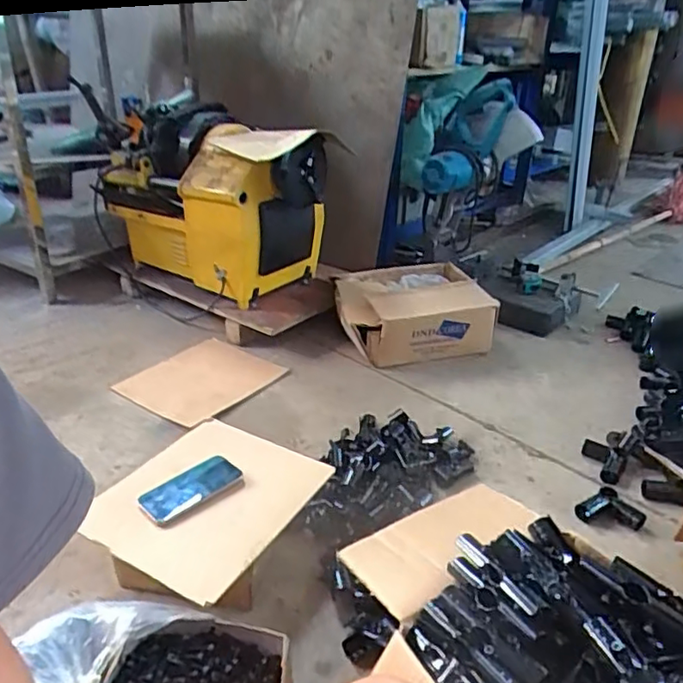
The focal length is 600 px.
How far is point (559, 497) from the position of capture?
1.061 metres

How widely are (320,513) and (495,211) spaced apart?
1.821 meters

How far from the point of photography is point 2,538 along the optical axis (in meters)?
0.298

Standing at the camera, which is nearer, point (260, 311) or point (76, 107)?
point (260, 311)

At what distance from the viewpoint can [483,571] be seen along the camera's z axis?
2.259 feet

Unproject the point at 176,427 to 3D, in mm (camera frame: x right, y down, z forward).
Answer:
(-336, 176, 1227)

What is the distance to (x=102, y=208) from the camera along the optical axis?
179.4cm

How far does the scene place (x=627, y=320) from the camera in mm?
1658

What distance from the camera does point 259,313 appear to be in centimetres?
155.2

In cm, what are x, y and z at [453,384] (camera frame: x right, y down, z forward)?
(26.7, 10.3, 143.2)

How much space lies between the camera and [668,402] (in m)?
1.239

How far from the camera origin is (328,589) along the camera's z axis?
0.868 m

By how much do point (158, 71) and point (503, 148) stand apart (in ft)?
3.953

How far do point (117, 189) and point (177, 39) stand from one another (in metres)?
0.675

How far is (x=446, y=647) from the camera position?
650mm

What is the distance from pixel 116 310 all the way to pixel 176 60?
0.926 m

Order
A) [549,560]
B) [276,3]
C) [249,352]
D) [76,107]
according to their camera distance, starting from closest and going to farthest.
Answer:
1. [549,560]
2. [249,352]
3. [276,3]
4. [76,107]

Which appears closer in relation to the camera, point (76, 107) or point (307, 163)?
point (307, 163)

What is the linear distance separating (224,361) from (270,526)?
27.35 inches

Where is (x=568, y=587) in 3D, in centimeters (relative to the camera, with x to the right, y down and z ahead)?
(25.9, 28.0, 68.8)

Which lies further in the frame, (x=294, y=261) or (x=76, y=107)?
(x=76, y=107)

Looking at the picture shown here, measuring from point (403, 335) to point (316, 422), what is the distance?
312 millimetres

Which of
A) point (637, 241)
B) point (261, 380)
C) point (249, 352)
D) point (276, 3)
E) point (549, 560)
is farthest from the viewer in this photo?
point (637, 241)
